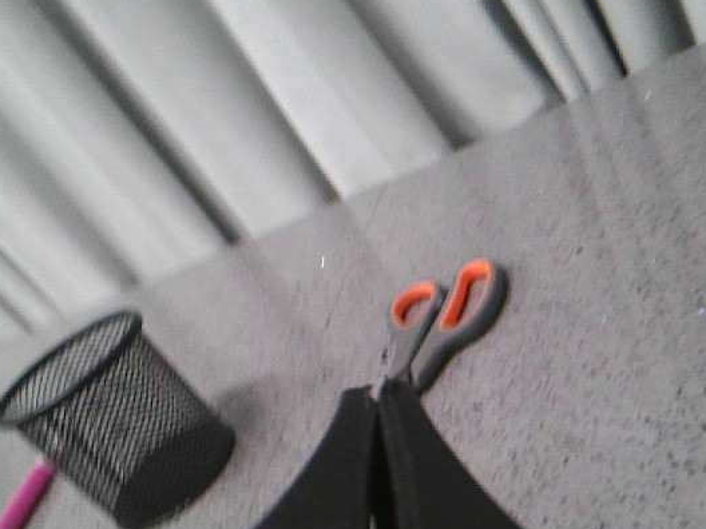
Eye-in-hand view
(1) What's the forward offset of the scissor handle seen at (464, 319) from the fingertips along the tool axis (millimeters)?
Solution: About 238 millimeters
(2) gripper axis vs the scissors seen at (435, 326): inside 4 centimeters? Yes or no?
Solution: No
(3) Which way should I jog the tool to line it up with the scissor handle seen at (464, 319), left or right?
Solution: Right
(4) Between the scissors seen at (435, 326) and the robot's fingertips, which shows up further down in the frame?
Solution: The robot's fingertips
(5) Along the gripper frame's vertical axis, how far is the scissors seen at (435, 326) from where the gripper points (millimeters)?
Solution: Down 93 millimeters
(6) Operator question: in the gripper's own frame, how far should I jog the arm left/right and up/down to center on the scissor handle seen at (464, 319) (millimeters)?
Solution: Right 50 millimeters, then down 95 millimeters
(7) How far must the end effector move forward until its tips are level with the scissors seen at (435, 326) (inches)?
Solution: About 8.9 inches
